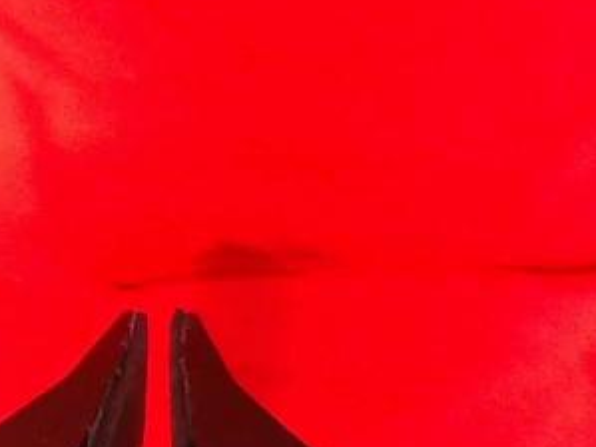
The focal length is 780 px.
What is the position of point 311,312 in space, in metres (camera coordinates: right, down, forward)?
(0.003, 0.022, 0.192)

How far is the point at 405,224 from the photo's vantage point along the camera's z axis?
0.185m

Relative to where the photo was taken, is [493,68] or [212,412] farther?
[493,68]

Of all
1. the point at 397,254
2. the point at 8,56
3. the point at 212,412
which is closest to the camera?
the point at 212,412

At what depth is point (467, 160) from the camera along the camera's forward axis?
7.09 inches

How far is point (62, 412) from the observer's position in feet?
0.312

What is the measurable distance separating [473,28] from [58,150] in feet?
0.306

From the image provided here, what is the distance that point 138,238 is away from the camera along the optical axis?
0.596 feet

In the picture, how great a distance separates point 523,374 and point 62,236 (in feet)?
0.386

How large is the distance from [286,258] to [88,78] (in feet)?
0.201

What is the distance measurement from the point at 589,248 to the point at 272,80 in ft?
0.272

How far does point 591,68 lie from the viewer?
0.569 ft

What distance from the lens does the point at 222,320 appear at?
0.191 m

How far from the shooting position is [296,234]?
0.603ft

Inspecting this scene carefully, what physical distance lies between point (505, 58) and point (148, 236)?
87mm

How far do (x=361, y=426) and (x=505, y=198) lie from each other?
0.068 metres

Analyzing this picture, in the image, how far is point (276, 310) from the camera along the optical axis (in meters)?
0.191

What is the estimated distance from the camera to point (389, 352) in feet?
0.647

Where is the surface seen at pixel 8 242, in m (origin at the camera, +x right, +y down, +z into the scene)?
(-0.069, 0.004, 0.180)

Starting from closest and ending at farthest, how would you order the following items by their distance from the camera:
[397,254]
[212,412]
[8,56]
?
[212,412], [8,56], [397,254]

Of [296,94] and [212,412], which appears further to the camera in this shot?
[296,94]

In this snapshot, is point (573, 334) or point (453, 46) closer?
point (453, 46)

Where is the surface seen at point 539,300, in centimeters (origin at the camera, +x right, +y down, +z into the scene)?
(5.7, 1.8, 19.4)
